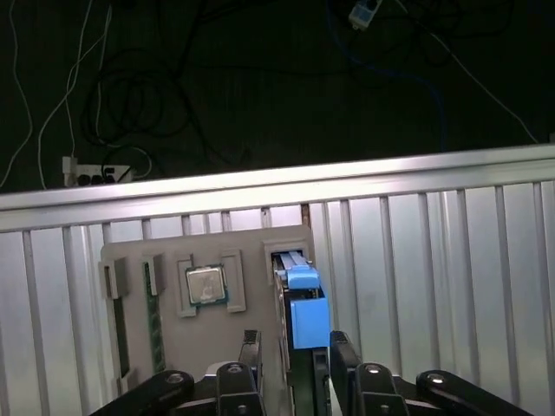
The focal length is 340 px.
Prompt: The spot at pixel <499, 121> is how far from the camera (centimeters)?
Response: 118.2 cm

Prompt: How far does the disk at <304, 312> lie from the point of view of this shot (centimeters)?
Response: 18.4 cm

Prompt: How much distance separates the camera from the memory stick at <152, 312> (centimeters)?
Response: 31.6 cm

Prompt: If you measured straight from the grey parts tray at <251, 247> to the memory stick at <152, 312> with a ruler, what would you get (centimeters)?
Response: 11.0 cm

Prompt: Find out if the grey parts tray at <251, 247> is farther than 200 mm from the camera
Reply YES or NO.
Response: YES

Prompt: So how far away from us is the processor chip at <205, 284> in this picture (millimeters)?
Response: 321 mm

